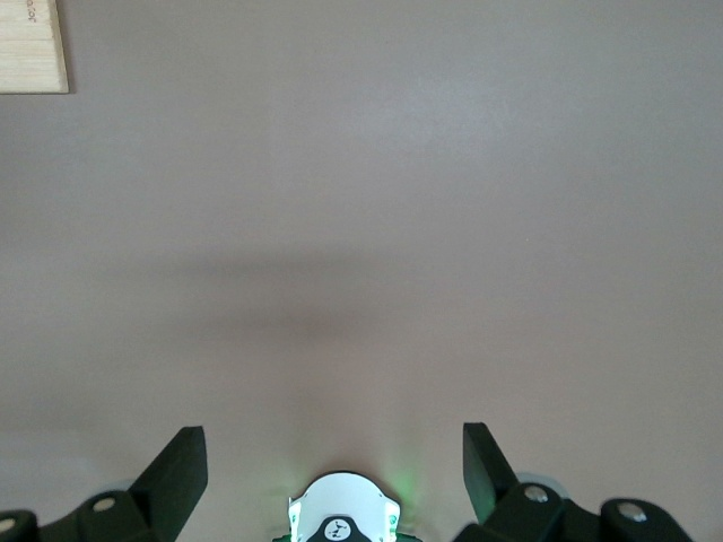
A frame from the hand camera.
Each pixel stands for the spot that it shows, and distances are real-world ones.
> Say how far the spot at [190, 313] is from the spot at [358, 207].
30.9 centimeters
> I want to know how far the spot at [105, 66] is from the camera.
59.5 centimeters
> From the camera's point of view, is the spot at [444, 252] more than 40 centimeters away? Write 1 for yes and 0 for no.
1
